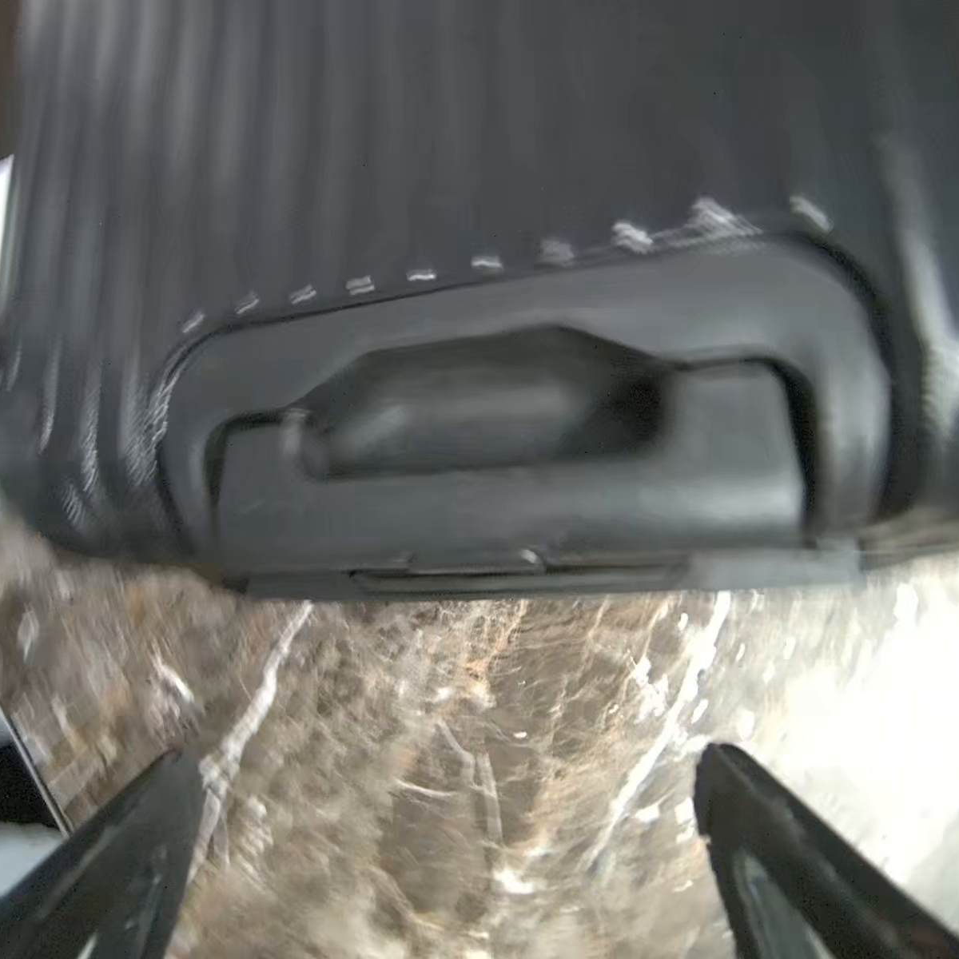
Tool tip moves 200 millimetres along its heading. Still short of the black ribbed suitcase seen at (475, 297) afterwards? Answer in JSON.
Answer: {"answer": false}
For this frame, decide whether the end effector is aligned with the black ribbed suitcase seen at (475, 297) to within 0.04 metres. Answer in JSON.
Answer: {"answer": false}
